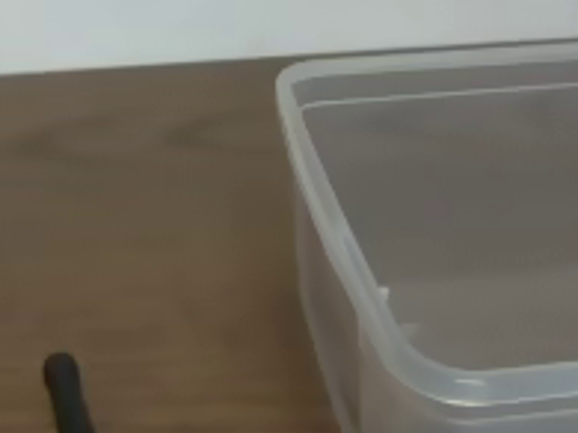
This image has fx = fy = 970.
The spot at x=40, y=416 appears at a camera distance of 34.7 cm.
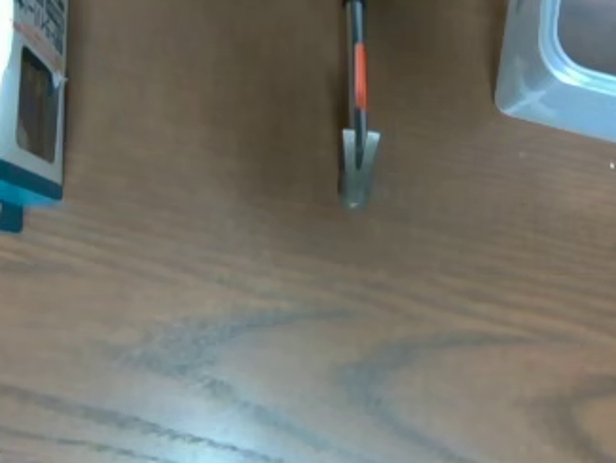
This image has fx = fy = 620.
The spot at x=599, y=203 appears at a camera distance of 33.3 cm.
